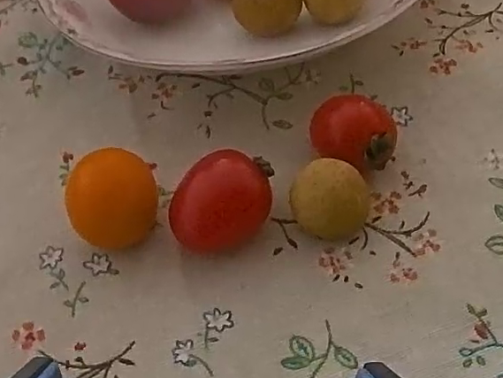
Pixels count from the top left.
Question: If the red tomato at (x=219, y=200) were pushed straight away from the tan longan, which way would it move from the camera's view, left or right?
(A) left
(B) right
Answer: A

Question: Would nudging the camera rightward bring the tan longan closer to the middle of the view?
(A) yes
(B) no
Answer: A

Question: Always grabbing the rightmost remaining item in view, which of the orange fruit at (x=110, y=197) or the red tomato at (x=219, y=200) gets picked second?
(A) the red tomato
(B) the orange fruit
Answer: B

